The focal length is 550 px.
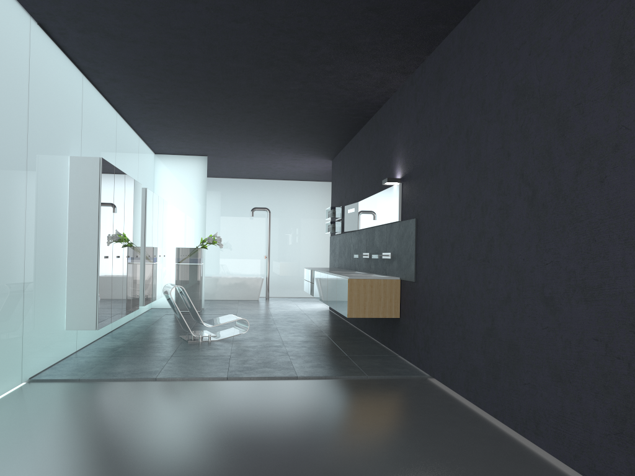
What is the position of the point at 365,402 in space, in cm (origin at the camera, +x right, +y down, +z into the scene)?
(46, 145, 521)

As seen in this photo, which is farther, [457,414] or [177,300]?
[177,300]

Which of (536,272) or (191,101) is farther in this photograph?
(191,101)

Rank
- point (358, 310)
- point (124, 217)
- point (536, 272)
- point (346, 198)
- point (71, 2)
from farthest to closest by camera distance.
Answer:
point (346, 198)
point (124, 217)
point (358, 310)
point (71, 2)
point (536, 272)

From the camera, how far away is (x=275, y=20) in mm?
5673

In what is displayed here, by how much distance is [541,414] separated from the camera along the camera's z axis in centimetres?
396

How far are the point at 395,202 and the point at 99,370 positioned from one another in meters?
4.42

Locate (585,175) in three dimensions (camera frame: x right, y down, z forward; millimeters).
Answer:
(1706, -473, 3497)

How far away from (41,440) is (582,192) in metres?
4.13

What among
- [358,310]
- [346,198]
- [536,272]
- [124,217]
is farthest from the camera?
[346,198]

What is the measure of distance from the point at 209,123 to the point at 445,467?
8.13 metres

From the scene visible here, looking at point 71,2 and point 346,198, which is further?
point 346,198

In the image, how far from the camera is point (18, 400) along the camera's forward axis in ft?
16.6

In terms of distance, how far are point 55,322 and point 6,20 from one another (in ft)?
11.0

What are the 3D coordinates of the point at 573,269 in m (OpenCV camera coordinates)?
(1.68, 0.13, 3.61)

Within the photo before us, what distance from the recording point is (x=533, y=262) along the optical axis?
13.5ft

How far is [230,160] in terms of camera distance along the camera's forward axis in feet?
46.9

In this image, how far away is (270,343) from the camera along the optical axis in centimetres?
843

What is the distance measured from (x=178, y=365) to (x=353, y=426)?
2.96m

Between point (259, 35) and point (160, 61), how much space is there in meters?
1.60

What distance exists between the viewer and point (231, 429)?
4342 millimetres

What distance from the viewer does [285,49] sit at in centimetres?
647

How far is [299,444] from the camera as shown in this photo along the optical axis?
13.2 ft
